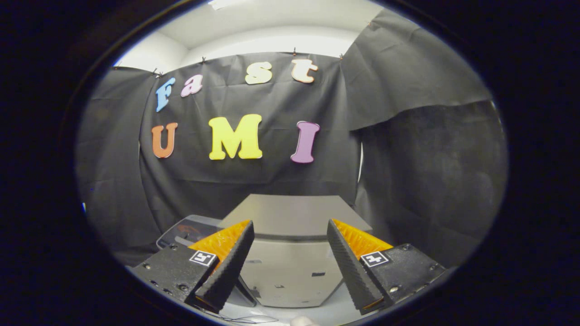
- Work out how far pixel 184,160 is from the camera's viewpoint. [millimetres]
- 840 millimetres
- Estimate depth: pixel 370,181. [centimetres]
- 74.4 centimetres
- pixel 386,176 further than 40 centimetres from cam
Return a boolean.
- True
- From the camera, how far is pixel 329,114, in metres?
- 0.870 metres
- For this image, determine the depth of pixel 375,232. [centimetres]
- 64.4 centimetres
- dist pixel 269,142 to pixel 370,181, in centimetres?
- 66.1 centimetres
